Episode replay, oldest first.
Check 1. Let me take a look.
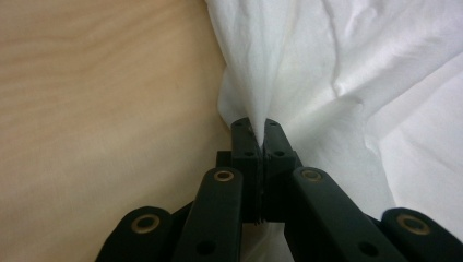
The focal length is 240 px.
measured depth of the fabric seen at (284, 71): 13.1 cm
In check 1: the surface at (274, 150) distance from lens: 8.2 cm
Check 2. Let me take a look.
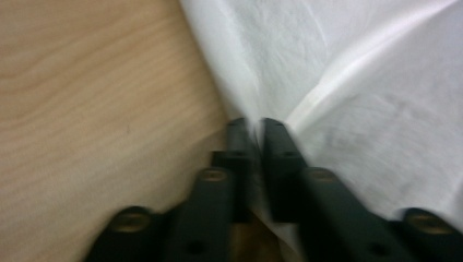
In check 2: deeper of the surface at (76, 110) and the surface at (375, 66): the surface at (375, 66)
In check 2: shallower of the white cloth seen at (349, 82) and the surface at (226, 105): the surface at (226, 105)
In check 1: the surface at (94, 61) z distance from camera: 12.7 cm
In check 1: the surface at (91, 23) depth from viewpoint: 13.8 cm
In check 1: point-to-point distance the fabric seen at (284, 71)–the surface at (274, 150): 6.5 cm
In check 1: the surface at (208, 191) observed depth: 6.6 cm
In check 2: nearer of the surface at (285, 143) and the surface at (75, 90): the surface at (285, 143)
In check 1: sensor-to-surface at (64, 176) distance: 11.0 cm
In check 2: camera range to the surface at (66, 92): 12.2 cm
